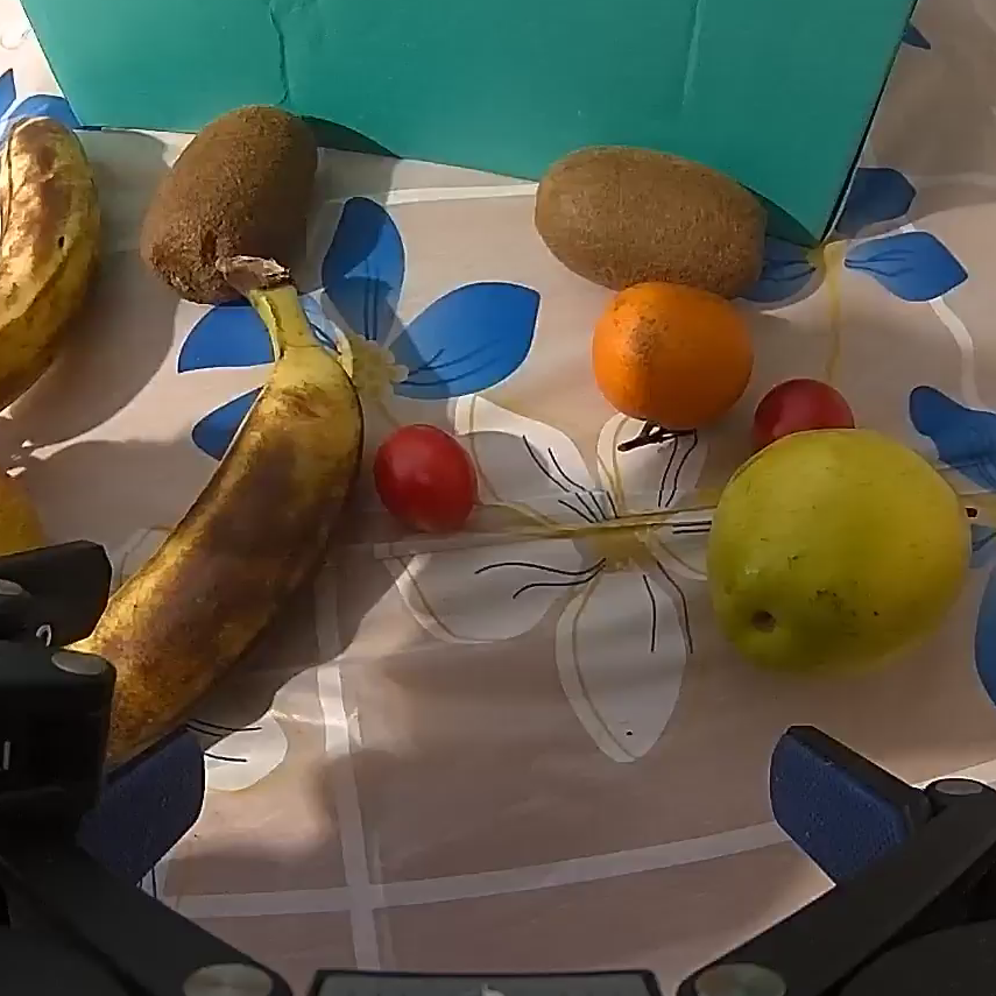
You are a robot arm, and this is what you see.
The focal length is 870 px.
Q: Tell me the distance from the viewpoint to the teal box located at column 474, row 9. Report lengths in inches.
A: 8.3 inches.
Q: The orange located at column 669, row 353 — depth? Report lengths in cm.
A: 20.7 centimeters.
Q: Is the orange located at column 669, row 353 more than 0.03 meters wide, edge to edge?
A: Yep.
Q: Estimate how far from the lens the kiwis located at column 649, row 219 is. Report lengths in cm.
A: 22.4 centimeters.
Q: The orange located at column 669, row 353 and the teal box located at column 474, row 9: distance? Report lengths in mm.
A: 111 millimeters.
